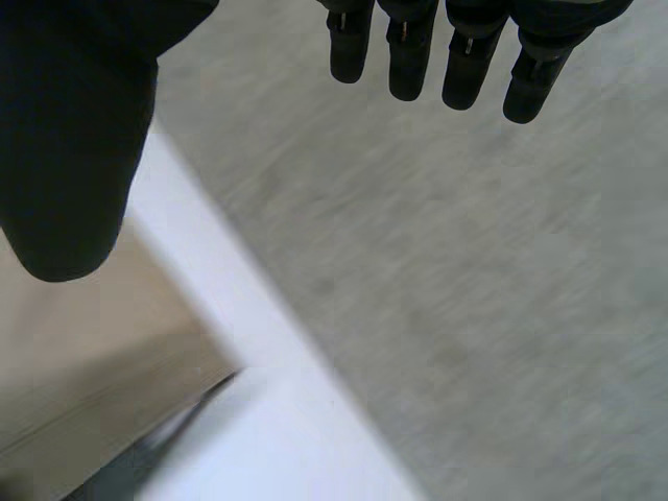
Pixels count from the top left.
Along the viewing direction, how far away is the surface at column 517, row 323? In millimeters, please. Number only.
543

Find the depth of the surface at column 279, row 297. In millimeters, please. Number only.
639

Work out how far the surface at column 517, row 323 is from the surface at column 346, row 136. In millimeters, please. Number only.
351

